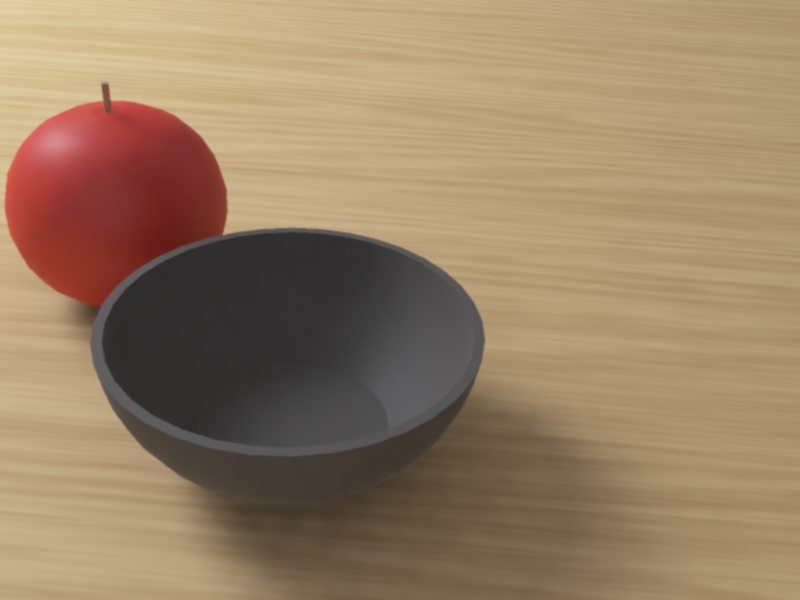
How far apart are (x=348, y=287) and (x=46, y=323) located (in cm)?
10.9

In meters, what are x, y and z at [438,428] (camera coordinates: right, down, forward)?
(0.010, 0.033, 0.235)

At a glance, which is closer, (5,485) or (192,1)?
(5,485)

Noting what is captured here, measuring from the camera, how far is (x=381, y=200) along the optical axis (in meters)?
0.415

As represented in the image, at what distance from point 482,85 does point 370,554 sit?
14.32 inches

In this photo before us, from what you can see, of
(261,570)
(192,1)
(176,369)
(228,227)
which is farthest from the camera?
(192,1)

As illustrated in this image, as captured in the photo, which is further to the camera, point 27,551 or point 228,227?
point 228,227

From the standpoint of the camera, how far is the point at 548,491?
0.268m

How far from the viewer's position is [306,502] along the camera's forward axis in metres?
0.237

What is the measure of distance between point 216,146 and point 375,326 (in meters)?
0.191

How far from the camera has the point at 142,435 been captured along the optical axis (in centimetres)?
22.6

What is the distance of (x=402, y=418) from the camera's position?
0.279 m

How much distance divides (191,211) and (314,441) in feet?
0.293

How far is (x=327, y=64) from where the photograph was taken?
0.561m

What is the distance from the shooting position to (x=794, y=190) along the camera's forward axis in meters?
0.449

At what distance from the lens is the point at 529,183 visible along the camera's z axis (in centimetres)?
43.8

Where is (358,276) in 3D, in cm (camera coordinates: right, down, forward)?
(-1.4, -0.8, 30.4)

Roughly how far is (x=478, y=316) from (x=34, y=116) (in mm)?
309

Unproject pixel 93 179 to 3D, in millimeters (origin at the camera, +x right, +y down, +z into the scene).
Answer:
(-97, -38, 289)

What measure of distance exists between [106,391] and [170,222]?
0.083 metres

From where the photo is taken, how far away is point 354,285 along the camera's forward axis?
0.999 ft

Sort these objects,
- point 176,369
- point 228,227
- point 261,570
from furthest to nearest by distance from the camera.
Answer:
point 228,227 → point 176,369 → point 261,570

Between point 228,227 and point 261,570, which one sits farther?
point 228,227
